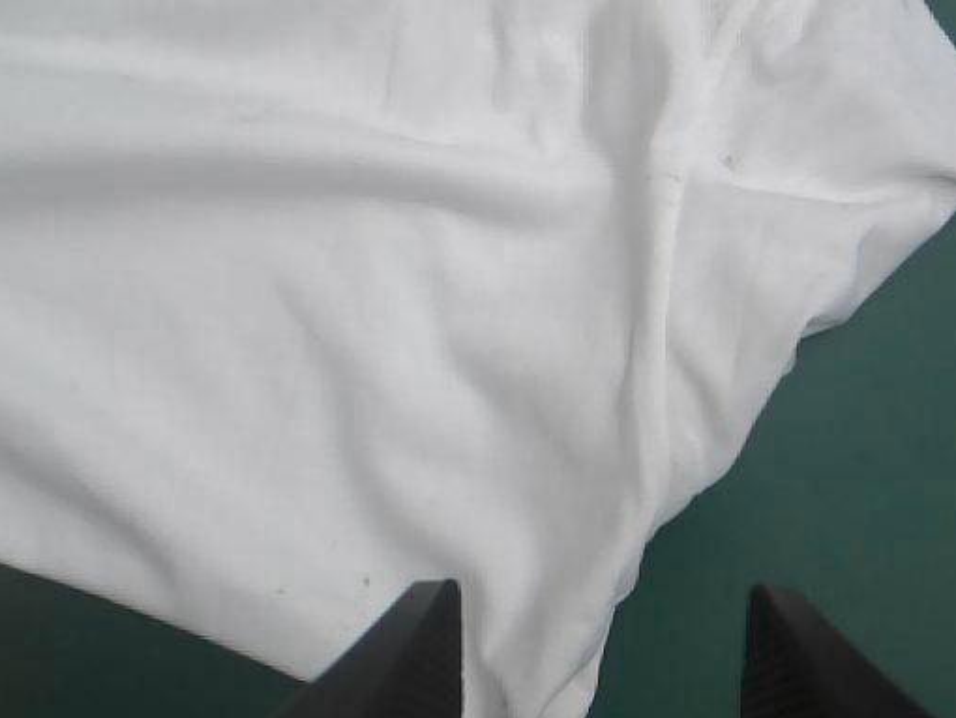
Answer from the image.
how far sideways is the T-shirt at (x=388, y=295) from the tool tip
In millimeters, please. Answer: 67mm to the left
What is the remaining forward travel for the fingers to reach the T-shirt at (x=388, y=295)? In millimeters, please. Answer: 188mm
